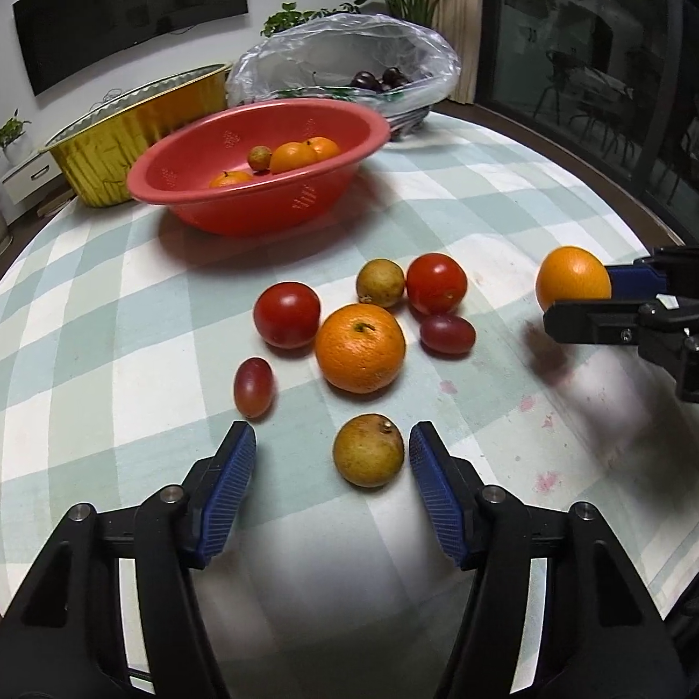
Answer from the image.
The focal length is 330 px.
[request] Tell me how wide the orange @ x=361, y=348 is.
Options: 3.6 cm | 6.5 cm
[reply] 3.6 cm
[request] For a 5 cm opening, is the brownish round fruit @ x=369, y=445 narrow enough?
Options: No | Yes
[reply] Yes
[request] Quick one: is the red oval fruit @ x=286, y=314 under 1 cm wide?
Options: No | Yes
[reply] No
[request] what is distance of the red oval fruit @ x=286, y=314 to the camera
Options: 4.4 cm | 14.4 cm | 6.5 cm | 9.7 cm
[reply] 14.4 cm
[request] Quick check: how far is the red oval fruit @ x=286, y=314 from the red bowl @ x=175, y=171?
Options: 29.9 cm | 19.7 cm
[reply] 19.7 cm
